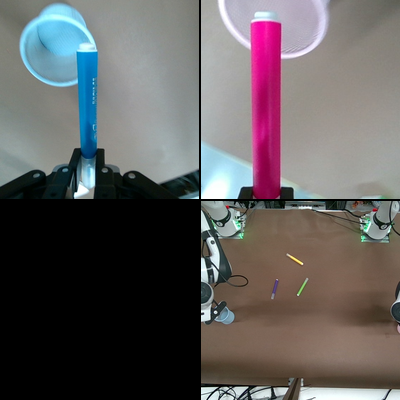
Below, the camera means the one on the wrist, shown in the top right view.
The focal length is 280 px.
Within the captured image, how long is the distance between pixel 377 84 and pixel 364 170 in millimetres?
293

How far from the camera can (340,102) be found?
434mm

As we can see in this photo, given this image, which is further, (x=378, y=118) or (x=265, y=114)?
(x=378, y=118)

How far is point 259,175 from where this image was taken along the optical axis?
0.141 m

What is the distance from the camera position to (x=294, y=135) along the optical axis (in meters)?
0.556

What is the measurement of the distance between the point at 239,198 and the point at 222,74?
1.085 ft

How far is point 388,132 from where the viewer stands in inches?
18.46

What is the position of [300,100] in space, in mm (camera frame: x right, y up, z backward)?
(0, -2, -453)

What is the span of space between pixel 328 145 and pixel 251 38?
0.453m

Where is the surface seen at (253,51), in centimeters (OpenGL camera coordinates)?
(-2.3, 2.3, -13.0)

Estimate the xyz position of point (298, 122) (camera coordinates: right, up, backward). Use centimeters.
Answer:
(-0.4, -4.3, -51.2)

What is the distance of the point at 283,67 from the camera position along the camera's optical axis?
396 millimetres

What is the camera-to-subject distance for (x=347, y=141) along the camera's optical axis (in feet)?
1.731

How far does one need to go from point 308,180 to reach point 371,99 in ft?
1.367

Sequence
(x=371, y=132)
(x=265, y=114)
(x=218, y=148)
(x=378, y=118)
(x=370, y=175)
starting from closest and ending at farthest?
1. (x=265, y=114)
2. (x=378, y=118)
3. (x=371, y=132)
4. (x=370, y=175)
5. (x=218, y=148)

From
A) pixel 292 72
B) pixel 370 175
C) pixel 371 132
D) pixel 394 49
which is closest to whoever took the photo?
pixel 394 49

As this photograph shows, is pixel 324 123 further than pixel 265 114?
Yes

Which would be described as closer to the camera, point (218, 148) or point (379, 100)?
point (379, 100)

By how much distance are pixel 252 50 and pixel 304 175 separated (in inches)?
25.29

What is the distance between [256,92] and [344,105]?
316 mm

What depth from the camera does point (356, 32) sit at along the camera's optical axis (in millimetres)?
318

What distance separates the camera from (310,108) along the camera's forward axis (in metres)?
0.466

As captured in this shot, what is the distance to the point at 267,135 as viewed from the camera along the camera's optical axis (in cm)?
13.6
